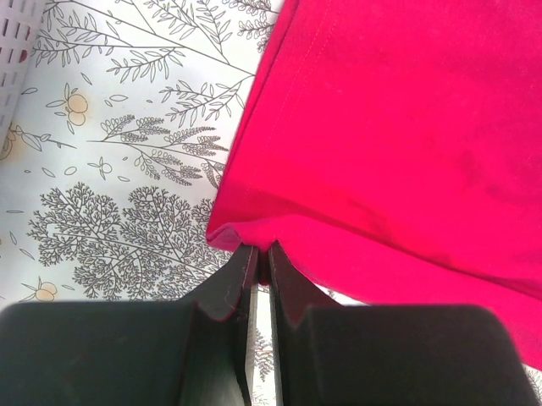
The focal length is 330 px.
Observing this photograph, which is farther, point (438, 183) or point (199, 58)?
point (438, 183)

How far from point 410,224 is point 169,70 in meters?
0.168

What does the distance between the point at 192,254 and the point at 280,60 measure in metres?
0.124

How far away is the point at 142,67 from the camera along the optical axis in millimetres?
174

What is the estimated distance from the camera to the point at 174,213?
0.649 ft

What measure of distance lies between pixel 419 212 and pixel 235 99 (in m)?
0.132

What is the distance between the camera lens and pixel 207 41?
17.3cm

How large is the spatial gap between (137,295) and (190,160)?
3.71 inches

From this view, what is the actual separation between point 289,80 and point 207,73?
0.146 feet

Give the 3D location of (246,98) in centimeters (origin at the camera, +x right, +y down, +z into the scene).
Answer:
(-1.0, -5.9, 18.3)

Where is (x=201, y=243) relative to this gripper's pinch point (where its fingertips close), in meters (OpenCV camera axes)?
(-0.037, 0.005, 0.055)

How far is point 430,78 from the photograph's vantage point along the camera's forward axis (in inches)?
7.30

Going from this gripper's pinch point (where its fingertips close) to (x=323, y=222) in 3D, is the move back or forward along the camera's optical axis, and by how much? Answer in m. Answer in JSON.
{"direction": "forward", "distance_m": 0.055}

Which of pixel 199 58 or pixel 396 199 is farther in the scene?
pixel 396 199

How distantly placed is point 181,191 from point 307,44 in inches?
4.23

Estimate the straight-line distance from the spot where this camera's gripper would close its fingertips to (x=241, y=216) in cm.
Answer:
5.3

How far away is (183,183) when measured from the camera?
7.60 inches

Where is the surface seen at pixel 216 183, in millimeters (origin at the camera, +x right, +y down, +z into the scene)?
(-28, -13, 195)

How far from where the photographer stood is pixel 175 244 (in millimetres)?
203

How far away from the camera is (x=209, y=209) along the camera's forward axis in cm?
19.9

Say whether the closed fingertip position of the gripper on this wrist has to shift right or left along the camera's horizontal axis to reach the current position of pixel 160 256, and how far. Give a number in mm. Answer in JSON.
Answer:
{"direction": "left", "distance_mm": 63}

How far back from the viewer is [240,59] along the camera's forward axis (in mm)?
177

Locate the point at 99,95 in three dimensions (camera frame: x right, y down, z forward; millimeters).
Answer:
(-88, -59, 176)

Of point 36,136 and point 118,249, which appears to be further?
point 118,249

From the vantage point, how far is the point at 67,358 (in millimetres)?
30
